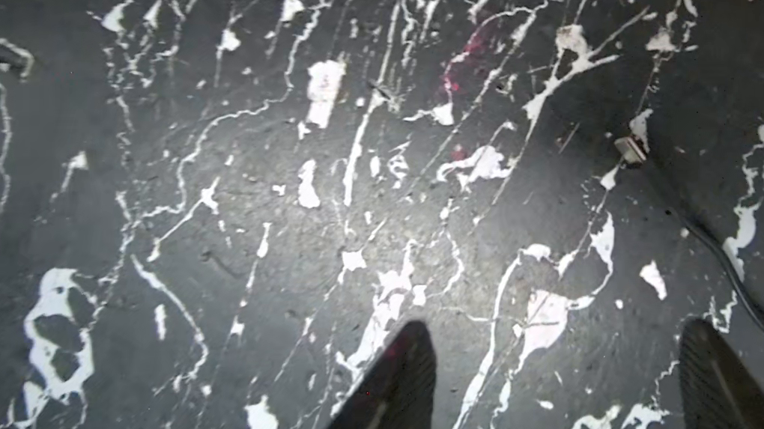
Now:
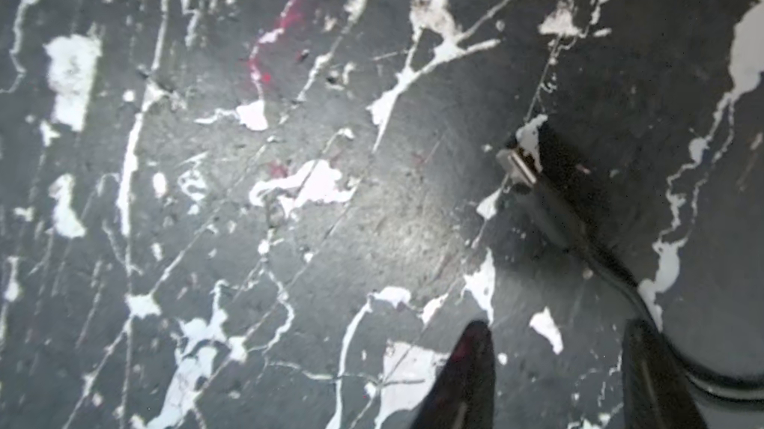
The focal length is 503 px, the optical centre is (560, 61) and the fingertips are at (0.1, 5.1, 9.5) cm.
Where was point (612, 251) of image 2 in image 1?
[702, 215]
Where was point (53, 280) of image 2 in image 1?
[292, 241]
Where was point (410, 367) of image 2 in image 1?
[548, 311]
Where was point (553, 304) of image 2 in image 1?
[658, 257]
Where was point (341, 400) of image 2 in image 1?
[494, 339]
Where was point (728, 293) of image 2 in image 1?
out of view
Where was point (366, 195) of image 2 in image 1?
[520, 172]
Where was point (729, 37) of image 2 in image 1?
out of view
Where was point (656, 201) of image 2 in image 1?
[735, 174]
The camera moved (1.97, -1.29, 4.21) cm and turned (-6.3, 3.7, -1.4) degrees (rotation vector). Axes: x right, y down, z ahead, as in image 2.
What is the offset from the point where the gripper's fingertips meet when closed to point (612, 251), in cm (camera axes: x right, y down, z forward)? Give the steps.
In image 1: (702, 215)
Lens distortion: small
With the camera's turn undone = (702, 215) rotated by (6.3, -3.7, 1.4) degrees = (661, 157)
Disparity in y = 157 − 251 = -94 px
Pixels from centre = 157 − 61 = 96 px
Depth = (focal length × move down − pixels from centre × move ahead) / disparity = (503 × (-1.29) − 96 × 4.21) / (-94) = (-648.87 − 404.16) / (-94) = -1053.03 / (-94) = 11.2 cm
Right of the camera ≈ 1.2 cm
Down from the camera ≈ 4.0 cm
From the fingertips = (right, down, depth) − fingertips = (1.2, 4.0, 11.2) − (0.1, 5.1, 9.5) = (1.1, -1.1, 1.7) cm
Is that point where the fingertips would close? no
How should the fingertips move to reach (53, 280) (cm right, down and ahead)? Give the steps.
In image 1: (292, 241)
Lens distortion: small
With the camera's turn undone = (292, 241) rotated by (6.3, -3.7, 1.4) degrees = (255, 179)
Disparity in x = 255 − 53 = 202 px
Pixels from centre = 255 − 560 = -305 px
Depth = (focal length × move right − pixels from centre × move ahead) / disparity = (503 × 1.97 − (-305) × 4.21) / 202 = (990.91 − (-1284.05)) / 202 = 2274.96 / 202 = 11.3 cm
Right of the camera ≈ -11.4 cm
Down from the camera ≈ 4.6 cm
From the fingertips = (right, down, depth) − fingertips = (-11.4, 4.6, 11.3) − (0.1, 5.1, 9.5) = (-11.5, -0.5, 1.8) cm
Is that point where the fingertips would close? no
